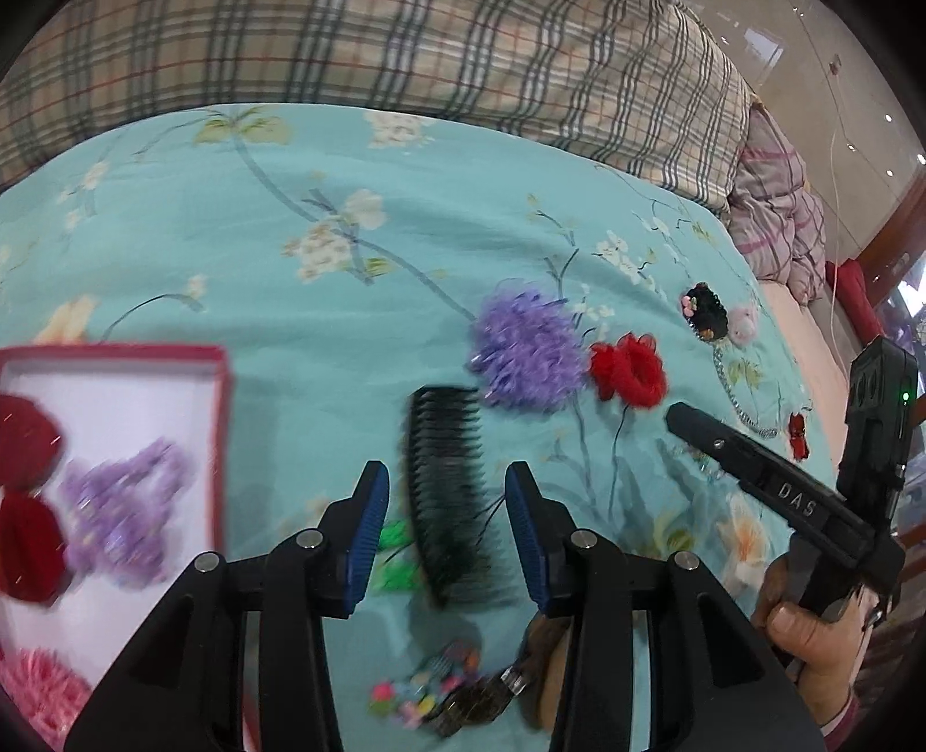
Before I do anything, I need to know how wide the purple frilly scrunchie at pixel [528, 356] is. 2.8 inches
When you look at this photo, can you tell me which of the two, the red-rimmed white box or the red pom at pixel [625, 369], is positioned farther away from the camera that took it? the red pom
What's the depth to the teal floral bedspread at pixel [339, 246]? 8.6 inches
What's the depth to the purple frilly scrunchie at pixel [528, 356]? 8.1 inches
